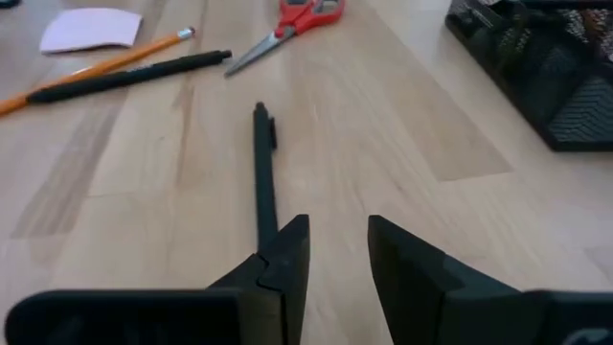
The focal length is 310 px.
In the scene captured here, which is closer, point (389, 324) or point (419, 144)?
point (389, 324)

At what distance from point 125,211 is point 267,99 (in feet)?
0.39

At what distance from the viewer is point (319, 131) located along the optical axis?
0.650 feet

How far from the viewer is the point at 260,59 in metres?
0.26

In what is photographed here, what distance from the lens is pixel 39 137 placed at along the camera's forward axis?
190 millimetres

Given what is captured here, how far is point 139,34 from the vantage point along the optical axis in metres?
0.30

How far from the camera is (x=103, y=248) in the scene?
5.44 inches

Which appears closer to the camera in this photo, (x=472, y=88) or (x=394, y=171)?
(x=394, y=171)

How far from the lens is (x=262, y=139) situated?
18.5 cm

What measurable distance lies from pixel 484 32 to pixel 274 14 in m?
0.21

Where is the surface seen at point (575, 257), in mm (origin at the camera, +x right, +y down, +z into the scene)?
(121, 38, 139)

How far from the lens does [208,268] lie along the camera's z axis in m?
0.13

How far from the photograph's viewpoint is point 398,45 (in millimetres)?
289

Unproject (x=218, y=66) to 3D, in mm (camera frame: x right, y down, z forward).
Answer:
(-73, -89, 254)

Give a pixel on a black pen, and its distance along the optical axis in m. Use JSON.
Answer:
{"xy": [263, 172], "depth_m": 0.167}

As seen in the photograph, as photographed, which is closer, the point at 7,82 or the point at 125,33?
the point at 7,82

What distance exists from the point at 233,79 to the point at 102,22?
0.17 metres
